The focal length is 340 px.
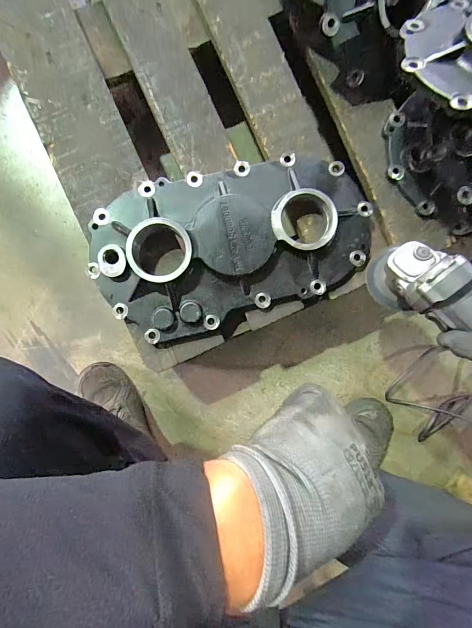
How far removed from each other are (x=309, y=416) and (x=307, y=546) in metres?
0.07

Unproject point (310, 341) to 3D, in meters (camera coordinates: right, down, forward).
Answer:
(0.144, 0.054, 0.657)

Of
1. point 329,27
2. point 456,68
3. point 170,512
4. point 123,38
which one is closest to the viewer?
point 170,512

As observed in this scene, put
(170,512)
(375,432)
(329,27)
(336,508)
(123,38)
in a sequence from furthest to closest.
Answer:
(375,432), (123,38), (329,27), (336,508), (170,512)

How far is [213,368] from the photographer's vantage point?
25.69 inches

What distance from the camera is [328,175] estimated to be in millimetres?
505

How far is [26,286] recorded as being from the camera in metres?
0.64

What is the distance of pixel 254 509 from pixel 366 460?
0.297ft

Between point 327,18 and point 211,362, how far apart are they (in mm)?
545

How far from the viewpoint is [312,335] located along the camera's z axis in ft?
2.15

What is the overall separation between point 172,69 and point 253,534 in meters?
0.60

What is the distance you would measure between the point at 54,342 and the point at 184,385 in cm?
26.0

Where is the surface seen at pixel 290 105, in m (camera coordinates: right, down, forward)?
(0.082, -0.315, 0.512)

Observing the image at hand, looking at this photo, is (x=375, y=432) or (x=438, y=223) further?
(x=375, y=432)

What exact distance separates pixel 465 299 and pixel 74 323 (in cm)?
62.0

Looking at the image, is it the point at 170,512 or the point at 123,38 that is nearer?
the point at 170,512

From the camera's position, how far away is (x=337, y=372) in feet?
2.17

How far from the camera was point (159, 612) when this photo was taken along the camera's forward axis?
0.14m

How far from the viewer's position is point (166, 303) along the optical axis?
1.627ft

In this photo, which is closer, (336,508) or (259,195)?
(336,508)

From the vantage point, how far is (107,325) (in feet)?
2.11

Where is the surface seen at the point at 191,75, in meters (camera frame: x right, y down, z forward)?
(-0.067, -0.359, 0.510)

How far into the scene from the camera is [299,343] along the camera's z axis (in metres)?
0.66
